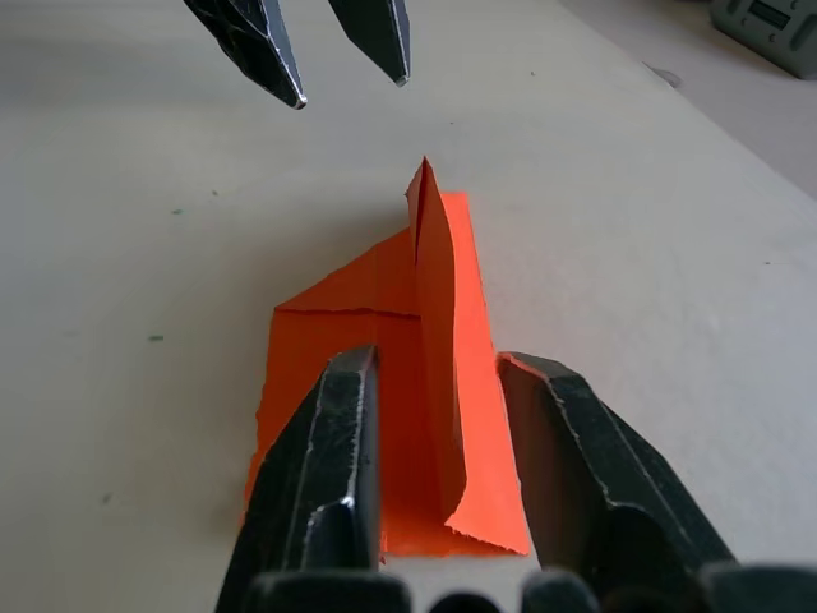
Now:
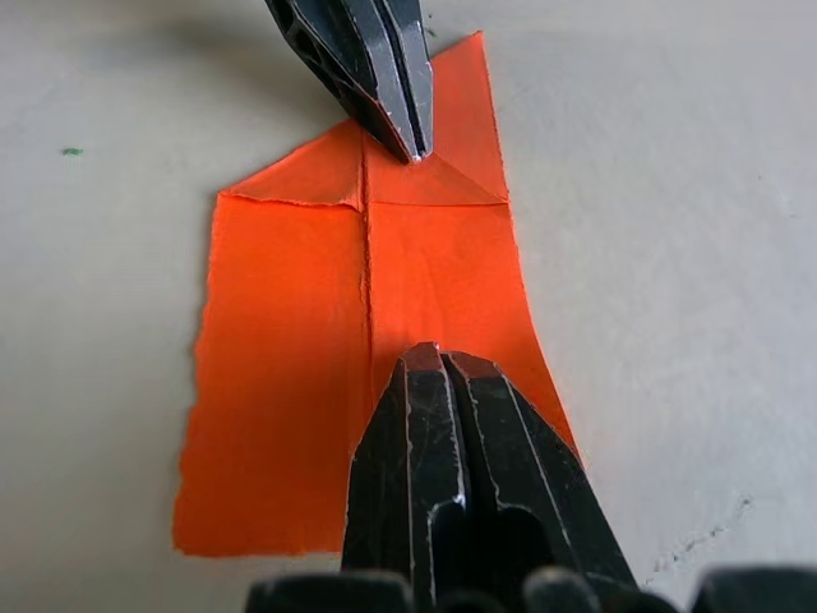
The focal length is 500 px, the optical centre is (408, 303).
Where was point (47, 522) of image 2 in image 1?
out of view
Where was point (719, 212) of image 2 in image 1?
[652, 347]
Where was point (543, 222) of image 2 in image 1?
hidden
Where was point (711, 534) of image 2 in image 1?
out of view
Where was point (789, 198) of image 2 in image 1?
[705, 330]
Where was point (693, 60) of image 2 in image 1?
[615, 229]
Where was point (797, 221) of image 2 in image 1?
[714, 348]
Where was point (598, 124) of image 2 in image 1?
[548, 286]
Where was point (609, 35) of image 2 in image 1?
[548, 216]
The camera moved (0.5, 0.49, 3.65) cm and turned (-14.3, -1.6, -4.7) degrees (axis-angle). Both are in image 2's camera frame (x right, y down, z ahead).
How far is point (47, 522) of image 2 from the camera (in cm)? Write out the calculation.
Match in image 1: out of view, so can't triangulate
Estimated depth ≈ 8.8 cm
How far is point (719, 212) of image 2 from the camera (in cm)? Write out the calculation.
Match in image 1: (652, 347)
Lens distortion: small
Without the rotation = (652, 347) rotated by (14.3, 1.6, 4.7) degrees = (671, 242)
Shift in x = 671 - 719 = -48 px
Pixels from centre = 671 - 408 = 263 px
Depth = (focal length × move right - pixels from centre × move ahead) / shift = (500 × 0.5 - 263 × 3.65) / (-48) = (250 - 959.95) / (-48) = -709.95 / (-48) = 14.8 cm
